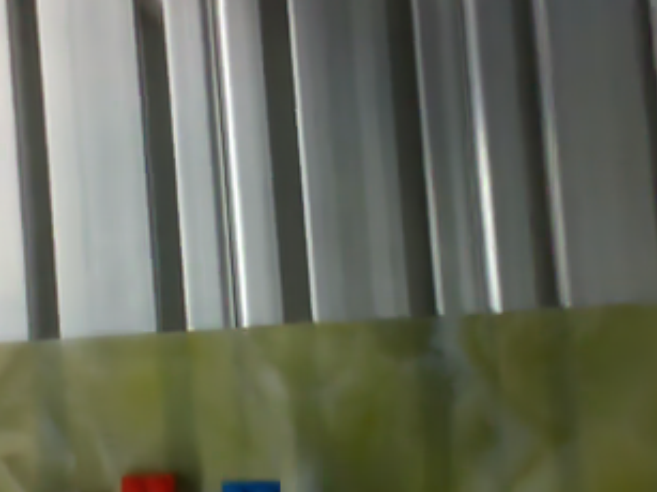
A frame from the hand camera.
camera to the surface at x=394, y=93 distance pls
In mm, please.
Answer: about 312 millimetres
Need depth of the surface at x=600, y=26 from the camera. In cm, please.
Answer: about 31.9 centimetres
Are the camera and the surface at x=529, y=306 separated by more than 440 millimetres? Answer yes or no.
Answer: no
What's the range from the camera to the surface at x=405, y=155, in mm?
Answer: about 310 millimetres
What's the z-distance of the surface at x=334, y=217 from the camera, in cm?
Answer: about 30.6 centimetres
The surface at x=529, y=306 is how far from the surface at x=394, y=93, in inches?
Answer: about 3.2 inches
